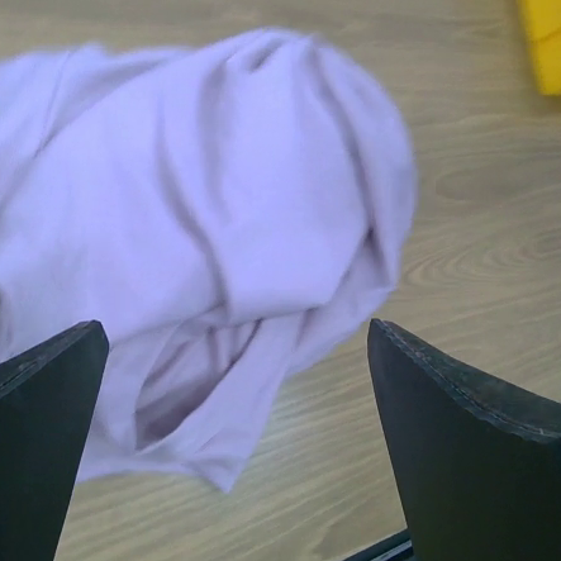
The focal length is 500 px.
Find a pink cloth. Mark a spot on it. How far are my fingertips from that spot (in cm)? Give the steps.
Where the fingertips would meet: at (235, 332), depth ≈ 14.9 cm
Pink cloth: at (208, 200), depth ≈ 28.5 cm
Forward = object depth − fingertip depth = 28.5 − 14.9 = 13.6 cm
Right of the fingertips ≈ -2.1 cm
Down from the fingertips ≈ -6.1 cm
Straight-line distance = √(forward² + right² + down²) = √(13.6² + (-2.1)² + (-6.1)²) = 15.1 cm
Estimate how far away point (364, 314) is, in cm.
35.2
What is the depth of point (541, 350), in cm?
46.0
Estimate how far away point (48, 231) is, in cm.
26.8
